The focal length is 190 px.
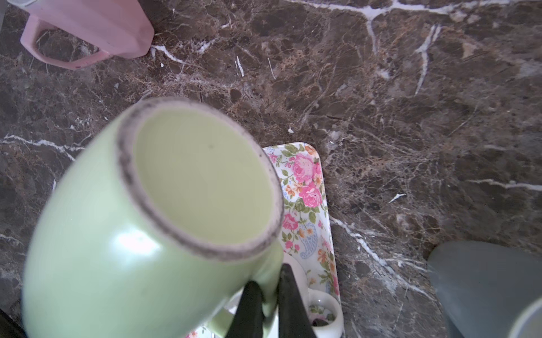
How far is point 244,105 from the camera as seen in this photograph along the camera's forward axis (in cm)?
24.3

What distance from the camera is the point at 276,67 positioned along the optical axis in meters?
0.235

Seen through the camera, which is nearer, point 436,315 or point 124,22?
point 436,315

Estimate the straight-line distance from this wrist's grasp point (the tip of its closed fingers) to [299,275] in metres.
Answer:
0.140

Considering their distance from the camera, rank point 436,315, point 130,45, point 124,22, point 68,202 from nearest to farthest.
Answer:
1. point 68,202
2. point 436,315
3. point 124,22
4. point 130,45

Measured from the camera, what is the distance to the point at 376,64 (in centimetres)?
21.1

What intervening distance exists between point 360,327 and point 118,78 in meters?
0.452

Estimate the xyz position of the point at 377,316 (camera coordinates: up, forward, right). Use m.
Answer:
(-0.155, 0.210, 0.118)

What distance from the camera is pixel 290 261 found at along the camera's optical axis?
0.715 feet

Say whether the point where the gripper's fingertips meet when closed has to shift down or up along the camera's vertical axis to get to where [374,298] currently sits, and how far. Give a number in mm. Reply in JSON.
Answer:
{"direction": "down", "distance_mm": 86}

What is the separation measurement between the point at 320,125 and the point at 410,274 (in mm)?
180

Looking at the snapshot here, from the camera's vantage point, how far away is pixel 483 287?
0.155 m

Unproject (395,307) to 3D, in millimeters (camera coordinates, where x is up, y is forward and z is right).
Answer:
(-143, 206, 135)

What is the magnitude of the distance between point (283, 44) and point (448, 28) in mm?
173

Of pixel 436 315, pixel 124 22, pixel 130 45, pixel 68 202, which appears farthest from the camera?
pixel 130 45

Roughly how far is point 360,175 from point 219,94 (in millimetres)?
199

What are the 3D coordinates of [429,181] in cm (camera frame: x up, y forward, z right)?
(-1.3, 19.9, 16.7)

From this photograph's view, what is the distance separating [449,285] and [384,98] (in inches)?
7.21

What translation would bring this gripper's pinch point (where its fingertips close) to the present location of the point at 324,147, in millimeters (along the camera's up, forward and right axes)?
(72, 128, 64)

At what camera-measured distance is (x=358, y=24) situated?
0.215m

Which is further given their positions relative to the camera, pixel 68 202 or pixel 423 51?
pixel 423 51

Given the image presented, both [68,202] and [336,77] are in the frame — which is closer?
[68,202]

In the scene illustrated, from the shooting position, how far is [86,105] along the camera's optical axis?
0.300 meters

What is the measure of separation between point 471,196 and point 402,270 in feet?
0.323

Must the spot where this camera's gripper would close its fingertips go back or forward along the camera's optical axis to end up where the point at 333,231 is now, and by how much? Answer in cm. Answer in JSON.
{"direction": "forward", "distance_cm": 12.5}

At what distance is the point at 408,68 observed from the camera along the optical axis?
204 mm

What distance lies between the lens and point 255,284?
0.247 ft
